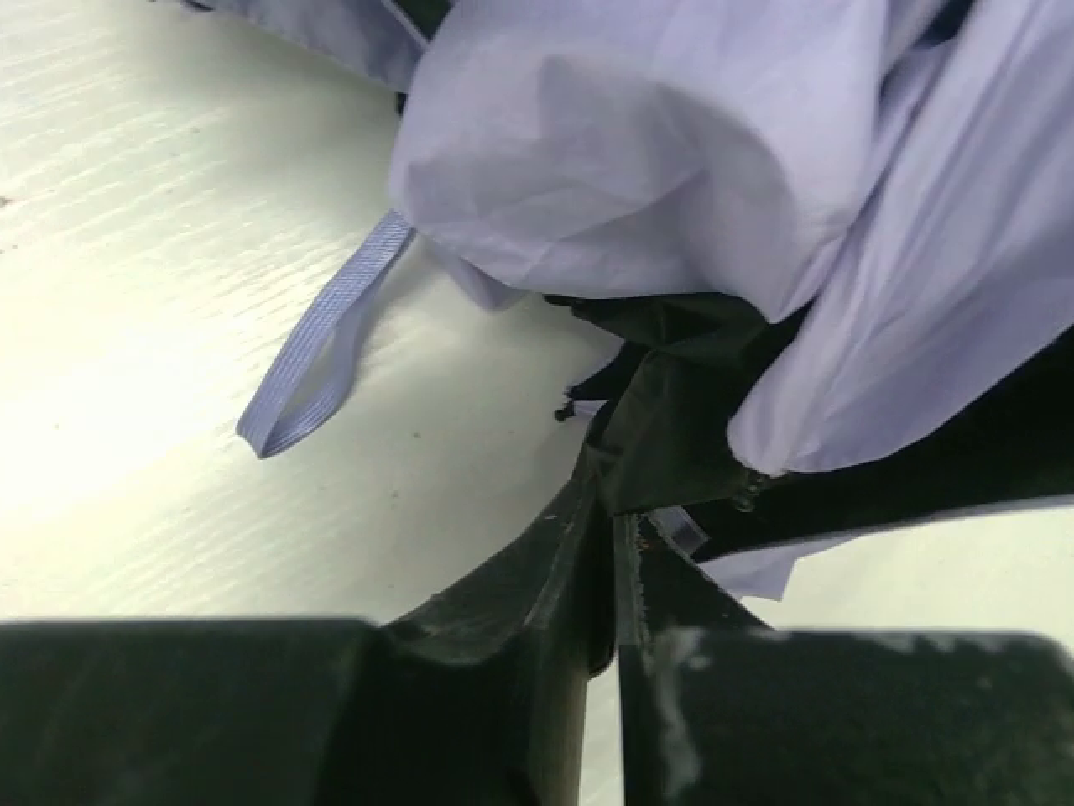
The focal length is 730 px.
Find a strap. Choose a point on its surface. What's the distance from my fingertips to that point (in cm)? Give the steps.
Where the fingertips would meet: at (609, 492), depth ≈ 14.9 cm
Strap: at (274, 427), depth ≈ 18.8 cm
Ahead = object depth - fingertip depth = 18.8 - 14.9 = 3.9 cm
Right of the fingertips ≈ -8.8 cm
Down from the fingertips ≈ -1.2 cm
Straight-line distance = sqrt(ahead^2 + right^2 + down^2) = sqrt(3.9^2 + (-8.8)^2 + (-1.2)^2) = 9.7 cm
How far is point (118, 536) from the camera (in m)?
0.178
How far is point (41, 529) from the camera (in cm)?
17.3
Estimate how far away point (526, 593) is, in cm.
8.8
